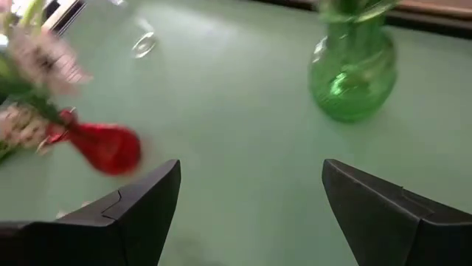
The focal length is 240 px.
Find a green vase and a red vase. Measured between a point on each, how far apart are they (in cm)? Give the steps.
Green vase: at (352, 72), depth ≈ 19.4 cm
Red vase: at (105, 141), depth ≈ 29.1 cm
Difference in the image plane ≈ 26.0 cm
Depth difference = 29.1 - 19.4 = 9.7 cm
Total distance = √(difference in the image plane² + depth difference²) = √(26.0² + 9.7²) = 27.8 cm
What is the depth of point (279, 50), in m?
0.318
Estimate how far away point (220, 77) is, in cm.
33.8
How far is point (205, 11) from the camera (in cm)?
41.6
